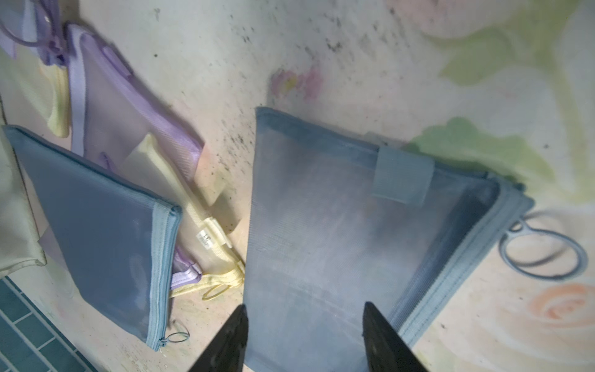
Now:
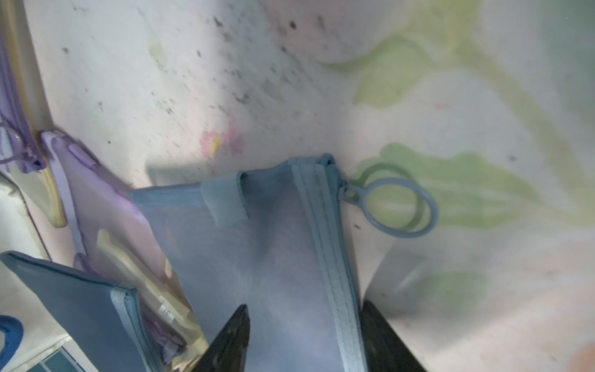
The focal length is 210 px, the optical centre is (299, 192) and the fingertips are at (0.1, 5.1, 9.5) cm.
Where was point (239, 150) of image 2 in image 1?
[313, 95]
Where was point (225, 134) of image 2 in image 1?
[303, 76]
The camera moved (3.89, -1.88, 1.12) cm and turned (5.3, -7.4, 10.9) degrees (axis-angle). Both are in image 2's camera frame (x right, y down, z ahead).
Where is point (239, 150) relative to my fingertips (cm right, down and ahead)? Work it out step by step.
In image 1: (313, 95)
Lens distortion: small
Without the rotation = (313, 95) rotated by (-5.3, 7.4, -10.9) degrees = (323, 113)
Parallax in x = 323 − 239 = 84 px
Pixels from centre = 323 − 299 = 24 px
Depth = (focal length × move right − pixels from centre × move ahead) / parallax = (210 × 3.89 − 24 × 1.12) / 84 = (816.9 − 26.88) / 84 = 790.02 / 84 = 9.4 cm
Right of the camera = (x − centre x) × depth / focal length = (239 − 299) × 9.4 / 210 = -2.7 cm
Down from the camera = (y − centre y) × depth / focal length = (150 − 192) × 9.4 / 210 = -1.9 cm
From the fingertips = (right, down, depth) − fingertips = (-2.7, -1.9, 9.4) − (0.1, 5.1, 9.5) = (-2.8, -7.0, -0.1) cm
Between the fingers? no
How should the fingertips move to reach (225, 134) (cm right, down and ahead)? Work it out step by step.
In image 1: (303, 76)
Lens distortion: small
Without the rotation = (303, 76) rotated by (-5.3, 7.4, -10.9) degrees = (310, 98)
Parallax in x = 310 − 225 = 85 px
Pixels from centre = 310 − 299 = 11 px
Depth = (focal length × move right − pixels from centre × move ahead) / parallax = (210 × 3.89 − 11 × 1.12) / 85 = (816.9 − 12.32) / 85 = 804.58 / 85 = 9.5 cm
Right of the camera = (x − centre x) × depth / focal length = (225 − 299) × 9.5 / 210 = -3.3 cm
Down from the camera = (y − centre y) × depth / focal length = (134 − 192) × 9.5 / 210 = -2.6 cm
From the fingertips = (right, down, depth) − fingertips = (-3.3, -2.6, 9.5) − (0.1, 5.1, 9.5) = (-3.4, -7.7, 0.0) cm
Between the fingers? no
